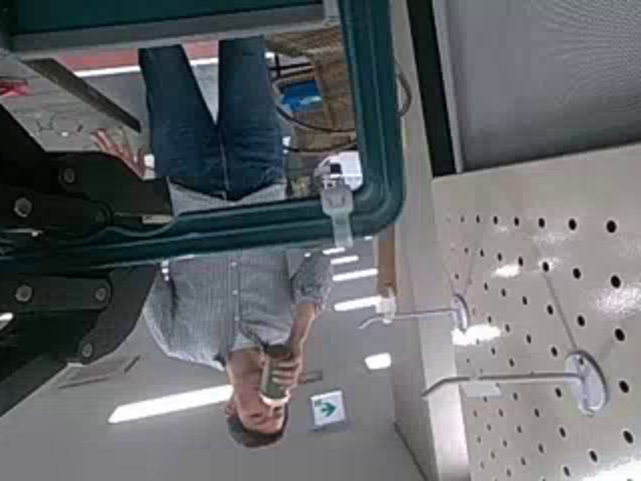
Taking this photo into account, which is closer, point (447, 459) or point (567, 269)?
point (567, 269)

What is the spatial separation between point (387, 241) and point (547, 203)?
0.17 m

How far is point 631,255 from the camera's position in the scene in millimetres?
201

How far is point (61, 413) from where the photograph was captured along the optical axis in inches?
144.05

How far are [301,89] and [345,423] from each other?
226.1cm

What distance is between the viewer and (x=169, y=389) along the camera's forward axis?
3824 millimetres

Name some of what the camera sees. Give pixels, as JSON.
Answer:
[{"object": "handle", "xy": [379, 121]}, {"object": "person", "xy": [223, 301]}]

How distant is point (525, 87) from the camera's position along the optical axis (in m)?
0.31

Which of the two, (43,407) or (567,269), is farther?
(43,407)

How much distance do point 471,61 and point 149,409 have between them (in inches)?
149.69

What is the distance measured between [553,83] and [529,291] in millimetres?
142

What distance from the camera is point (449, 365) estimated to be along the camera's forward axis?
7.167 ft

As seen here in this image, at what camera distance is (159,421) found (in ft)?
11.02

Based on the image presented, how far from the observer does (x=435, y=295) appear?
2.16m

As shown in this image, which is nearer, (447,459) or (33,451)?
(447,459)

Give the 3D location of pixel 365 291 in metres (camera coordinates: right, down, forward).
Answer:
(0.384, 0.430, 3.641)

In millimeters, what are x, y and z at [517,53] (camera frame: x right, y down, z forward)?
(146, -139, 313)

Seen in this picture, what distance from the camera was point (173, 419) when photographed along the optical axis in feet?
11.07
